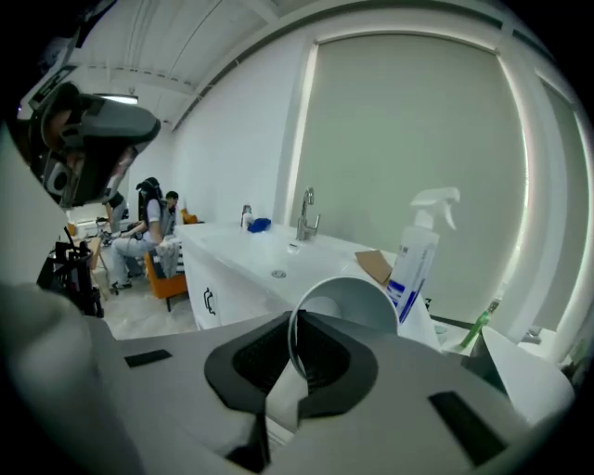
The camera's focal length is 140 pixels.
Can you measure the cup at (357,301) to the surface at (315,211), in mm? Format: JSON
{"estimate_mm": 842}
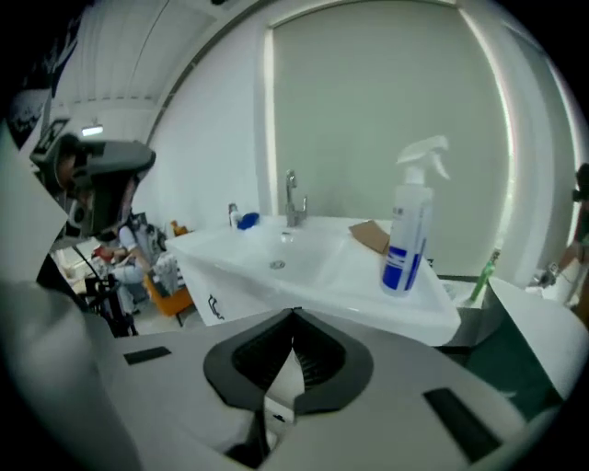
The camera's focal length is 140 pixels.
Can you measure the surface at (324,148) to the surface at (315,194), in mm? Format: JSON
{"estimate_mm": 282}
